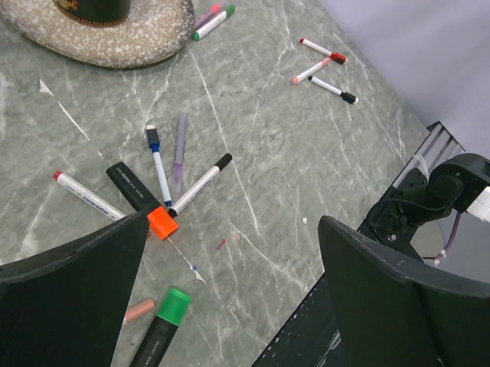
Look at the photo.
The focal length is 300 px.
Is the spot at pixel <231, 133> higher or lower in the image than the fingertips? higher
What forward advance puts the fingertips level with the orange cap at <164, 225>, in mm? 103mm
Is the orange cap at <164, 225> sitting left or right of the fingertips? left
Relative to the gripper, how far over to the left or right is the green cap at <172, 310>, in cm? 7cm to the left
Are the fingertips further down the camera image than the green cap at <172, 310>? nope
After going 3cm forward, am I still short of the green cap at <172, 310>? nope
